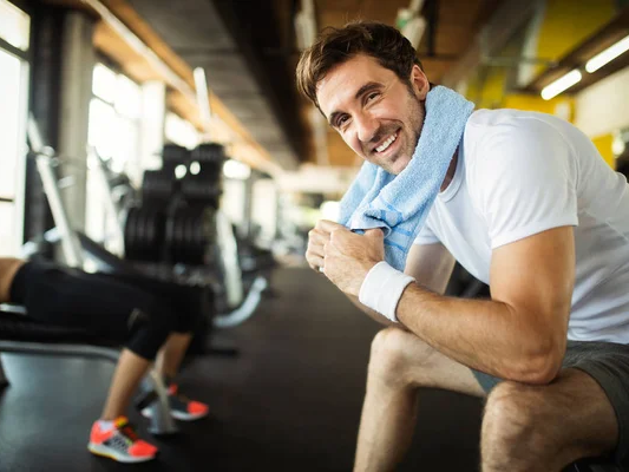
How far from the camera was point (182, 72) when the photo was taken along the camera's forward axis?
19.4ft

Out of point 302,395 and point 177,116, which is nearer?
point 302,395

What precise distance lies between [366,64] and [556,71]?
413 centimetres

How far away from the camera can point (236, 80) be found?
496cm

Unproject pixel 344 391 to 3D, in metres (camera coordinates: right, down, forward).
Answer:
(0.12, 0.61, 2.03)

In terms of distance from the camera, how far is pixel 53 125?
402 centimetres

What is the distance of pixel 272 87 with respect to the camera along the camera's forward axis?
5.80 meters

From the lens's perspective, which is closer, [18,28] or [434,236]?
[434,236]

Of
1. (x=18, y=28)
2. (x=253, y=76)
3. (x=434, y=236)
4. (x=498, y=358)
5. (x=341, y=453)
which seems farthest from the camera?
(x=253, y=76)

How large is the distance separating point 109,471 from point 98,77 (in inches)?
171

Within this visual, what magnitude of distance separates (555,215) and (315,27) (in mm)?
4559

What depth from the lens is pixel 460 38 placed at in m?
5.01

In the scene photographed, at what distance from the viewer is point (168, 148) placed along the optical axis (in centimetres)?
331

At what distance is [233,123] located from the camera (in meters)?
8.25

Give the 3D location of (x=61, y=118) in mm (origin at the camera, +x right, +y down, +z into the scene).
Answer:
(-2023, -941, 4066)

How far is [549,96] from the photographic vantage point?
16.3ft

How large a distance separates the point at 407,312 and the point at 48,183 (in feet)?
7.68

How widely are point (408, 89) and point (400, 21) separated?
10.2 ft

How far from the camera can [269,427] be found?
163 cm

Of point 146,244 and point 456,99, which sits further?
point 146,244

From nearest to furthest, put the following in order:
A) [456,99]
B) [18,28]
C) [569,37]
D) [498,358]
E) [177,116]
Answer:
[498,358] → [456,99] → [18,28] → [569,37] → [177,116]

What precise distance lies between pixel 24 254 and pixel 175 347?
1397mm

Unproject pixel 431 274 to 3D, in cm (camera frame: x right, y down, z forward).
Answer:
(23, 8, 102)
